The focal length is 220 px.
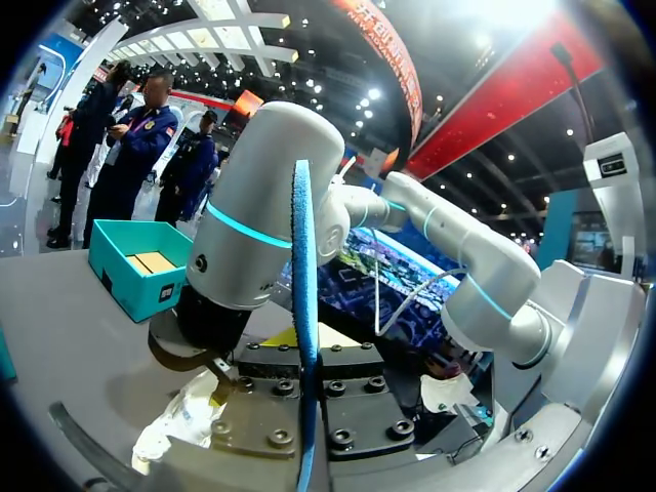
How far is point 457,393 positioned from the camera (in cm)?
129.7

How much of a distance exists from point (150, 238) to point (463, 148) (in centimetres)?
484.0

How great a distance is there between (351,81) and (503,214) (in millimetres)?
5215

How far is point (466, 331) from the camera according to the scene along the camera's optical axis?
0.859 feet

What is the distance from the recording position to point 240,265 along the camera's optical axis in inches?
6.62

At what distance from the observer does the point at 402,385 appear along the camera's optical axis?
2.02m

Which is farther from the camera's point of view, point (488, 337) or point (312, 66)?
point (312, 66)

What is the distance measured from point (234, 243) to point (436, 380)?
218.7 centimetres

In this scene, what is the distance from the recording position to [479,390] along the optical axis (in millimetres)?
747

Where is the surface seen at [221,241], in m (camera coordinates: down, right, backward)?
(-0.003, -0.079, -0.161)

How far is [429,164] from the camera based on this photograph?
4.68 meters

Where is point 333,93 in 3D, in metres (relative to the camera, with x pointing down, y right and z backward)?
(-3.760, 0.318, -4.435)

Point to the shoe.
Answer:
[190, 414]

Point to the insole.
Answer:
[303, 308]

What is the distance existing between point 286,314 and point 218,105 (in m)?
7.01

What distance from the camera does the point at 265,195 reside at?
0.16 metres

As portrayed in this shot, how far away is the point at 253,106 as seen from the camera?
203.04 inches

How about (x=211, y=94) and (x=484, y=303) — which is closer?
(x=484, y=303)

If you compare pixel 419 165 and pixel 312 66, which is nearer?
pixel 312 66
